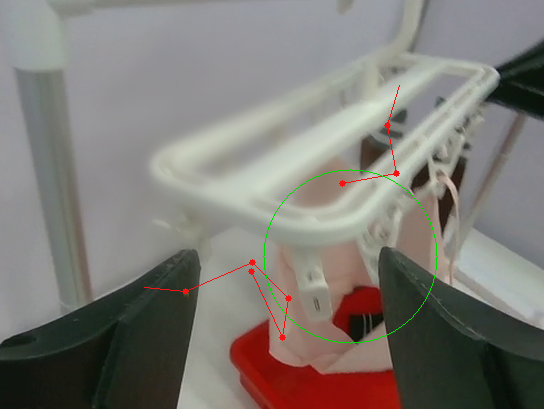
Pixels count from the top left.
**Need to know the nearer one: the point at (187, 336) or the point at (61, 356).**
It's the point at (61, 356).

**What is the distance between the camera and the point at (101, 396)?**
7.6 cm, roughly.

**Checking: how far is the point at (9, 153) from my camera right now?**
Depth: 45.8 cm.

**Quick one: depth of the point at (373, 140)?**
Roughly 47.5 cm from the viewpoint.

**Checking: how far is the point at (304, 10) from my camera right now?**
Depth: 65.4 cm.

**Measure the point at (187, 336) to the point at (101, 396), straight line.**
Roughly 5.8 cm.

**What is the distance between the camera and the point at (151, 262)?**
70.9 cm or so.

